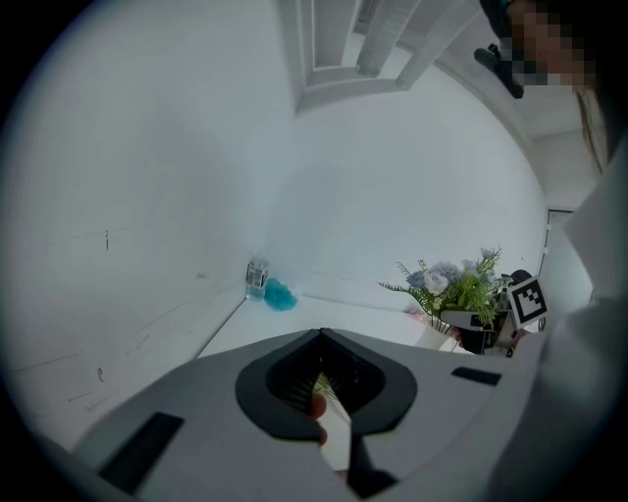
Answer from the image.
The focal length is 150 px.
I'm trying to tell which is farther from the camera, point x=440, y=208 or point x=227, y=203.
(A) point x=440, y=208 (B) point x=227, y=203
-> A
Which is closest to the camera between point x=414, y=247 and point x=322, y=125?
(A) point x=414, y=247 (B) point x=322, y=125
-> B
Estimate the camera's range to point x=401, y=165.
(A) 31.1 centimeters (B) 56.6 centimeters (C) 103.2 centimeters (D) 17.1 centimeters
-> B
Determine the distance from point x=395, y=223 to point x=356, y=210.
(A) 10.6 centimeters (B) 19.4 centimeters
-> B
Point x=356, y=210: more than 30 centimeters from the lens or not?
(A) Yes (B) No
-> A
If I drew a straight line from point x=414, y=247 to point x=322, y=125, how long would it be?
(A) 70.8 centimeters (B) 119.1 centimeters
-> A
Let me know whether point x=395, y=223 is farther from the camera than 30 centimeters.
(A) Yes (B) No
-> A
